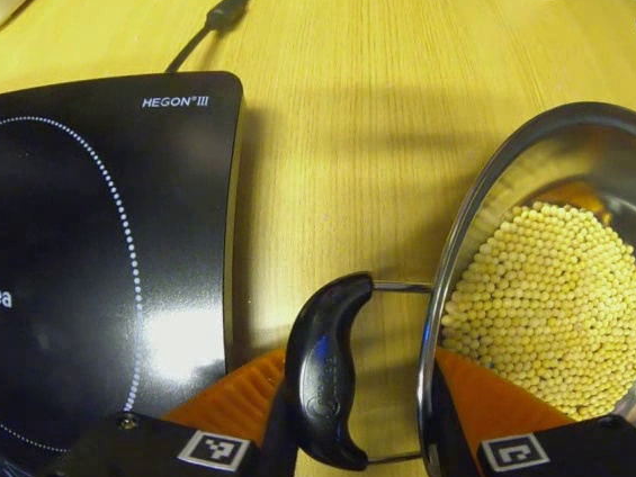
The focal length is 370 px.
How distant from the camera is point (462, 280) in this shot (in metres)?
0.174

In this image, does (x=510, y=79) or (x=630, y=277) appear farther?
(x=510, y=79)

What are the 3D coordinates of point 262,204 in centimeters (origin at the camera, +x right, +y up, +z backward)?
(-2.9, 2.0, -18.8)

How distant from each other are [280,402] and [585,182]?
0.201 m

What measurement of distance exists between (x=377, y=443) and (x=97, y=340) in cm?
14.6

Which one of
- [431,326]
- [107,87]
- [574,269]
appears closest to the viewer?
[431,326]

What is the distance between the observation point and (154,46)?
215 millimetres

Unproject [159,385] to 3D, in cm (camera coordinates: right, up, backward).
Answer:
(-6.2, -6.5, -11.9)

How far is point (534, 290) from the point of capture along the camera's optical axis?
17.1cm

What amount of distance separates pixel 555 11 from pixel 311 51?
29.3cm

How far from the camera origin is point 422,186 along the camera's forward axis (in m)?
0.195

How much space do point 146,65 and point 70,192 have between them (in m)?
0.144

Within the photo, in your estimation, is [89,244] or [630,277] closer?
[89,244]

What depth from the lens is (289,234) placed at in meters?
0.185

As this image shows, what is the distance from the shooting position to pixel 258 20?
22.2 centimetres

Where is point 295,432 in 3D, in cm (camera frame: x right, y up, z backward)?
(-0.9, -7.1, -10.0)

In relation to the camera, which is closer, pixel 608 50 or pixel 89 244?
pixel 89 244

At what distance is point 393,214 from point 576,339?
5.52 inches

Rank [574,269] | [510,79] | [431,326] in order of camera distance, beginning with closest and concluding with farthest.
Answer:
[431,326], [574,269], [510,79]

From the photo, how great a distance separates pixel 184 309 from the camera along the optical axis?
0.409 feet

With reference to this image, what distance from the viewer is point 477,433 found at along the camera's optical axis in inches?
3.01

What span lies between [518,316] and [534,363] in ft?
0.109

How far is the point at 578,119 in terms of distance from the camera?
12.5cm
